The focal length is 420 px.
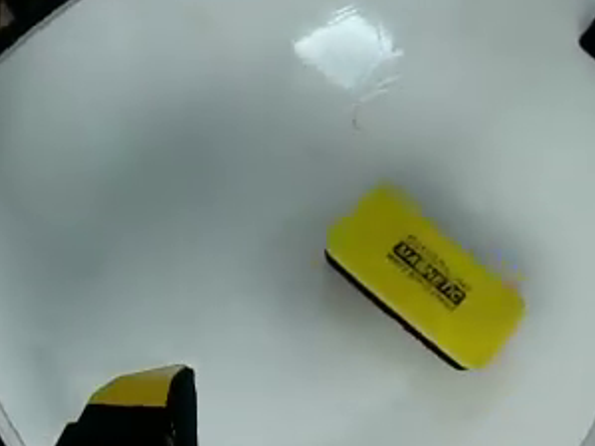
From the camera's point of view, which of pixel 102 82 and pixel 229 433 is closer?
pixel 229 433

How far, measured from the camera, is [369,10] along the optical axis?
320 mm

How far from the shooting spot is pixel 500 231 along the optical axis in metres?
0.243

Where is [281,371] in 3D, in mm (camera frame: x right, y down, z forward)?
(-12, 81, 223)

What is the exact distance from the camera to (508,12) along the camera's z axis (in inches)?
12.56

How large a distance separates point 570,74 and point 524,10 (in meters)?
0.085

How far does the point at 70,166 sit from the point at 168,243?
109 millimetres

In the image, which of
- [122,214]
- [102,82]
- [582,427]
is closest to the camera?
[582,427]

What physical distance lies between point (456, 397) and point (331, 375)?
71 mm

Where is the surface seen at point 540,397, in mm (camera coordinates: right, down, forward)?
(134, 108, 202)

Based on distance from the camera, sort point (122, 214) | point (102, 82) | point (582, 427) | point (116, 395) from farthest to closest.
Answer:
1. point (102, 82)
2. point (122, 214)
3. point (582, 427)
4. point (116, 395)

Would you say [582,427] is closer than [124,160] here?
Yes

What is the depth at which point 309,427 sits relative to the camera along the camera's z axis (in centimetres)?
21.0

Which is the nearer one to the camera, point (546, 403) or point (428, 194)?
point (546, 403)

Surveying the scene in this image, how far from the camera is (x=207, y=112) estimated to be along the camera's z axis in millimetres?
288

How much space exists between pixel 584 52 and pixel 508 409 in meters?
0.324

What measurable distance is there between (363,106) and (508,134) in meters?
0.108

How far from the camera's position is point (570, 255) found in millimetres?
233

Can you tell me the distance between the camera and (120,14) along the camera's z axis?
0.339 meters

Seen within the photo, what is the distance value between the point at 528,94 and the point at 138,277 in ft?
1.022

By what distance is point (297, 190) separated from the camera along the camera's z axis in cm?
26.2

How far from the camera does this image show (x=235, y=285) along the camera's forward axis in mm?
242

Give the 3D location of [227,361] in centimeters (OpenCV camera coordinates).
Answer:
(-4.3, 7.6, 22.7)
